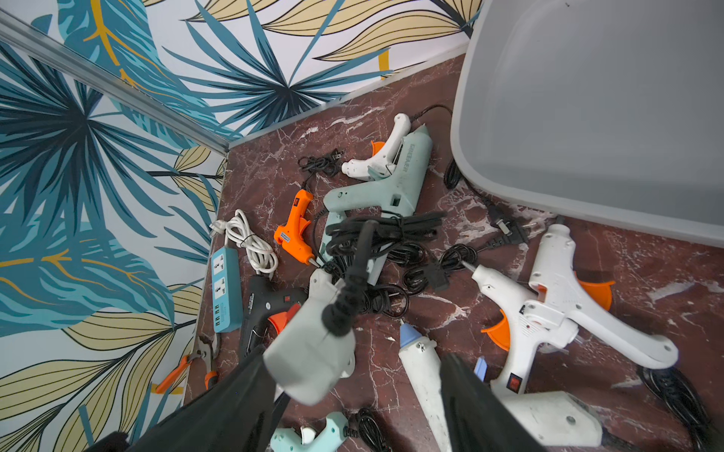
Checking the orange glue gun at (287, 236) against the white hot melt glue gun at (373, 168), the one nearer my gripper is the white hot melt glue gun.
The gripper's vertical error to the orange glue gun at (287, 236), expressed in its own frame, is 14 cm down.
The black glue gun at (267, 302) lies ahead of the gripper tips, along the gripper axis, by 27 cm.
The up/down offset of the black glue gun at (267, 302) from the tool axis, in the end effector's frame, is 22 cm down.
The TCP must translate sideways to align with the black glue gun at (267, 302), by 15 cm to the left.
